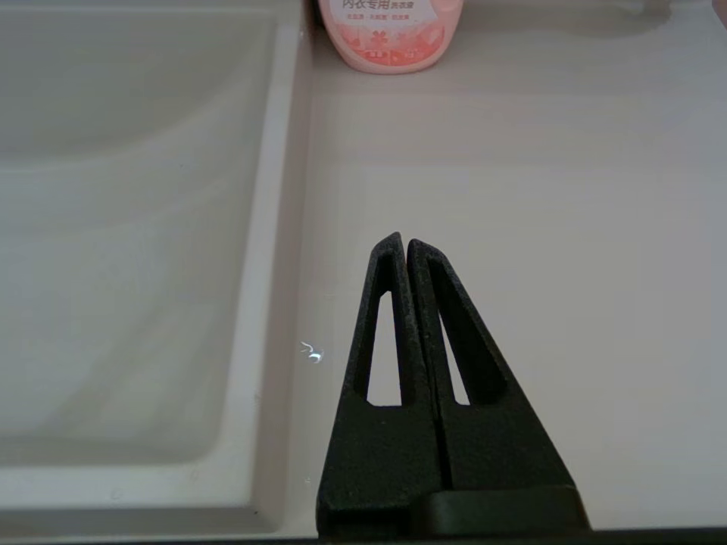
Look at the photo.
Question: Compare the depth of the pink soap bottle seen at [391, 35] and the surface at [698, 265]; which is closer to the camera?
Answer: surface at [698, 265]

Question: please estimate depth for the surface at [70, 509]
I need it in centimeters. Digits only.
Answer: 17.8

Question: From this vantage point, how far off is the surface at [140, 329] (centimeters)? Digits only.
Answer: 32.4

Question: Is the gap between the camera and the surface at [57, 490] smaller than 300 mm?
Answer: Yes

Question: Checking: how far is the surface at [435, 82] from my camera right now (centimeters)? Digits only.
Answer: 39.2

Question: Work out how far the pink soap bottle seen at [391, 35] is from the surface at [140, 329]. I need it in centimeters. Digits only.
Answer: 27.8

